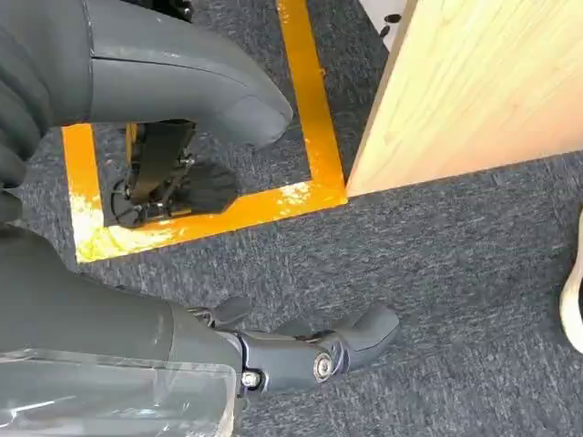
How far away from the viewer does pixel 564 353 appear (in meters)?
0.70

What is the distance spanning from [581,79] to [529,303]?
42.9 centimetres

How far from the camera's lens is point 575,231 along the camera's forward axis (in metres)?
0.75

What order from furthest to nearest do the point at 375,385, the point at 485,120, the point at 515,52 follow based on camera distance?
the point at 375,385 → the point at 485,120 → the point at 515,52

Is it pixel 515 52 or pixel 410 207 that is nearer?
pixel 515 52

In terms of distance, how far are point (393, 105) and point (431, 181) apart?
0.39 meters

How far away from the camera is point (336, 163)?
0.78m

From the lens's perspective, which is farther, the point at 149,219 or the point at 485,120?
the point at 149,219

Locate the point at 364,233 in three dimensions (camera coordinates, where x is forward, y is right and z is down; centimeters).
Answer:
(74.8, 13.9, 2.9)

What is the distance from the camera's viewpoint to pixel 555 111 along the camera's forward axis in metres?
0.54

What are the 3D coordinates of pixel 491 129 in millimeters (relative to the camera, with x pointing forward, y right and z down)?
(557, 284, -126)

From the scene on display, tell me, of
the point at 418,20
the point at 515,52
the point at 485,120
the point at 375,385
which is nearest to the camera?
the point at 418,20

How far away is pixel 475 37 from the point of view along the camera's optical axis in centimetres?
32.6

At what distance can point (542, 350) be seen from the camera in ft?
2.30

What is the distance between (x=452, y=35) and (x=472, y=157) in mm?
409

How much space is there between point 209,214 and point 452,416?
22.29 inches

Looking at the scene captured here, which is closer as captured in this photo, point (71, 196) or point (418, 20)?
point (418, 20)

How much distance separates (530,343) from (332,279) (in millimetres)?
375

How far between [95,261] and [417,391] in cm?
63.2

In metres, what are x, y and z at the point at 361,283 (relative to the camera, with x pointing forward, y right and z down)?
(0.727, 0.129, 0.121)

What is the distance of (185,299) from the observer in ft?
2.37

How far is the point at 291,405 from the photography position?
2.239 feet

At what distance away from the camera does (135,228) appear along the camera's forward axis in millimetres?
750
